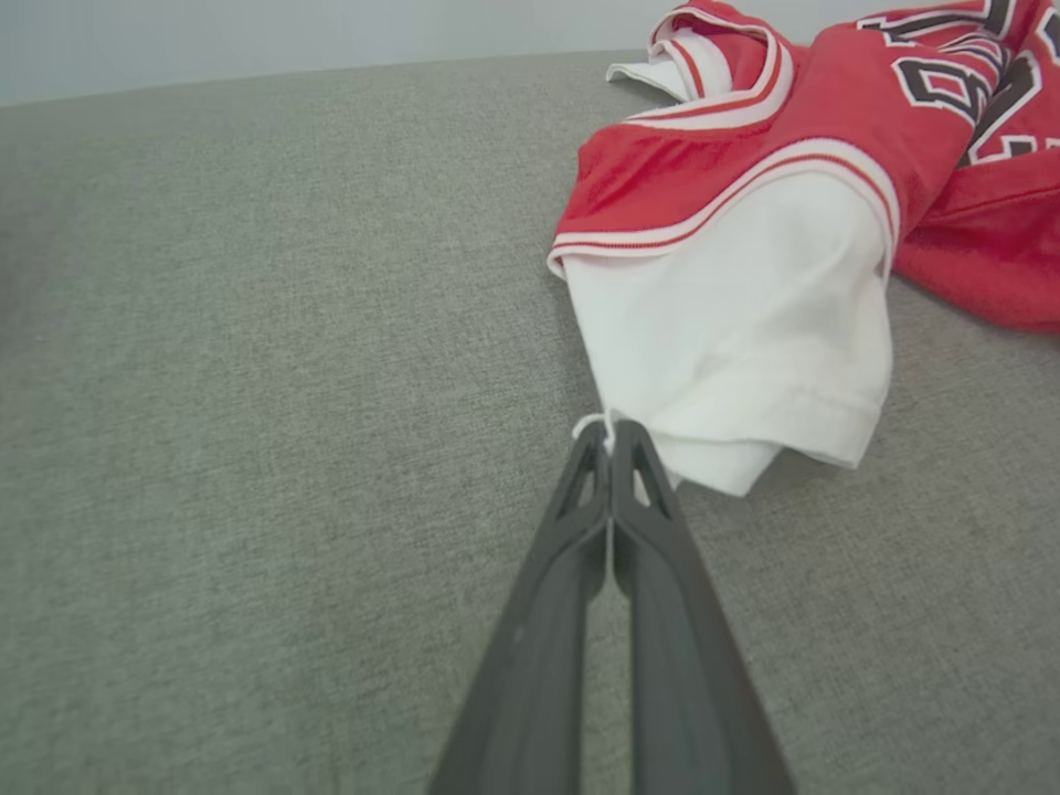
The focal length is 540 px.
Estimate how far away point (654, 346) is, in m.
0.141
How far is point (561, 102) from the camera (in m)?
0.265
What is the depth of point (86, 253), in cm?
17.5
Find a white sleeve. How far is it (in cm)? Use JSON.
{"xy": [734, 327], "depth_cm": 12.5}
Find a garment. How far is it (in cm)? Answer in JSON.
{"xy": [760, 191], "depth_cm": 14.5}
